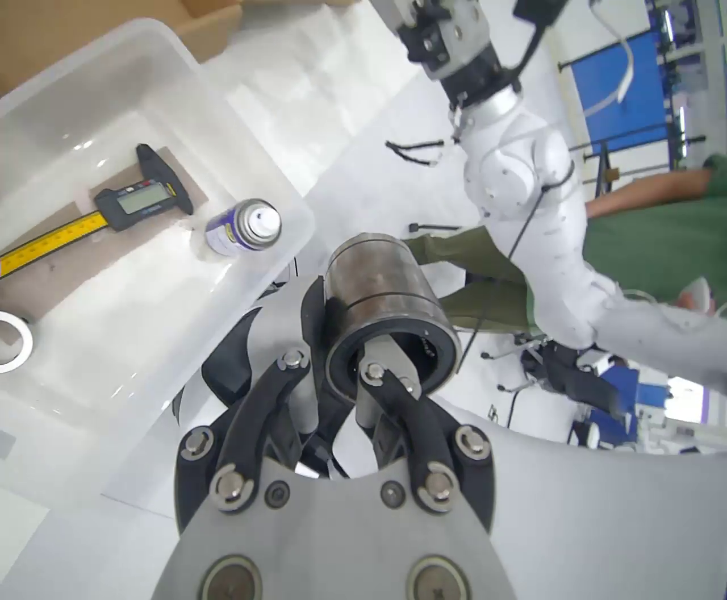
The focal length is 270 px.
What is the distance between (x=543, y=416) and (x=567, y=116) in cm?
391.5

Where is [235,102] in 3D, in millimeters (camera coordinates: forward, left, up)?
(301, 124, 230)

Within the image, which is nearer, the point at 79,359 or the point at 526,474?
the point at 79,359

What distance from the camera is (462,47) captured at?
9.21 inches

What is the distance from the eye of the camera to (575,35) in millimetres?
2773

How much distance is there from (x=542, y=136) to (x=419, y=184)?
148.4 centimetres

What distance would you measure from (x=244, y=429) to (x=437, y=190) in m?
1.957

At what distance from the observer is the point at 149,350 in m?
0.265

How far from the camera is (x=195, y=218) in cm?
28.3

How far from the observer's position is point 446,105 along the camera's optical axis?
1797mm

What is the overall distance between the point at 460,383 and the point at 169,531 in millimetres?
1793

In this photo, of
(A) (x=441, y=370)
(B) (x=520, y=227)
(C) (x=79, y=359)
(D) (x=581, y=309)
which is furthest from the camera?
(D) (x=581, y=309)

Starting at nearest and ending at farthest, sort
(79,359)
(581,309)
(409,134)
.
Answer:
(79,359) < (581,309) < (409,134)

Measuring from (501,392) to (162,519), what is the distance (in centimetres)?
252.8

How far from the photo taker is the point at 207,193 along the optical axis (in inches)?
11.37

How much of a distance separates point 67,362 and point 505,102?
1.578 feet

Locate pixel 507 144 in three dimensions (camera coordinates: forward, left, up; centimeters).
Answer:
(28.0, -17.4, 17.0)

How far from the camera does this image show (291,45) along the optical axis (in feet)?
1.103

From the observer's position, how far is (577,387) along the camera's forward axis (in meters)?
1.758

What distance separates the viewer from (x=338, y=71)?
0.383 metres

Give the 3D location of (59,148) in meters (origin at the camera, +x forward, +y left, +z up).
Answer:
(0.210, 0.243, 0.133)

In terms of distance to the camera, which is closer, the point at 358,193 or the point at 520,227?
the point at 520,227

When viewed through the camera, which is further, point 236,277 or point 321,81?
point 321,81
